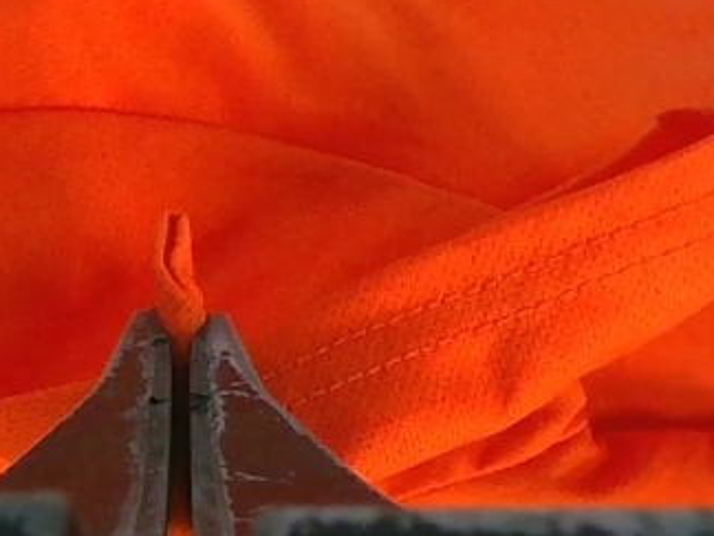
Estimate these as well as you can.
The camera sees the surface at (622, 495) at a depth of 0.278 m.
Looking through the camera, the surface at (410, 387) is about 0.150 m away.
The vector from the surface at (410, 387) to the surface at (274, 369) has a length of 0.021 m.
The estimated depth of the surface at (274, 369) from the camera is 0.144 m.
The photo places the surface at (113, 164) at a depth of 0.200 m.
The surface at (133, 292) lies at roughly 0.191 m from the camera.
